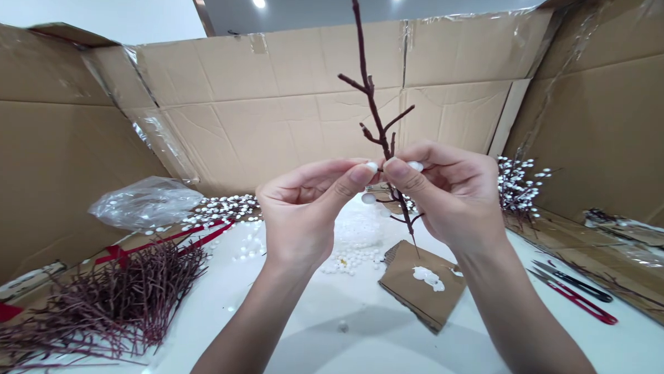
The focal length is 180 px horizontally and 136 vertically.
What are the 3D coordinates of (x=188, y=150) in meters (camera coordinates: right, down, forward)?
(-0.473, -0.163, 0.635)

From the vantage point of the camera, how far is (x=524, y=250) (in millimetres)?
340

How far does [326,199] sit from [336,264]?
0.324 meters

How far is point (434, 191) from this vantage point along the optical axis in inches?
3.89

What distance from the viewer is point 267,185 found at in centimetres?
12.9

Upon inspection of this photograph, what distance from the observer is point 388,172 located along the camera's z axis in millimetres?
106

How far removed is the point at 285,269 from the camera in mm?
118

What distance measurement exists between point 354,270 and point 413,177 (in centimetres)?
33.2

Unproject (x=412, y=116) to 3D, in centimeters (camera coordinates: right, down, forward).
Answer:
(24.9, -29.1, 53.4)

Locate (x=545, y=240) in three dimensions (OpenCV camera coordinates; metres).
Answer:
(0.471, 0.157, 0.357)

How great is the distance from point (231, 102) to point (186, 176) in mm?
378

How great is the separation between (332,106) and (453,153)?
0.524m

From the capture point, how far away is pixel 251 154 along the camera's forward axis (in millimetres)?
642

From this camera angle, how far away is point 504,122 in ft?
1.711

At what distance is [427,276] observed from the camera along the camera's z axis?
30.2cm

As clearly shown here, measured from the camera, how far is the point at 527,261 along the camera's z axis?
1.040 feet

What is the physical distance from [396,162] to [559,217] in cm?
65.8
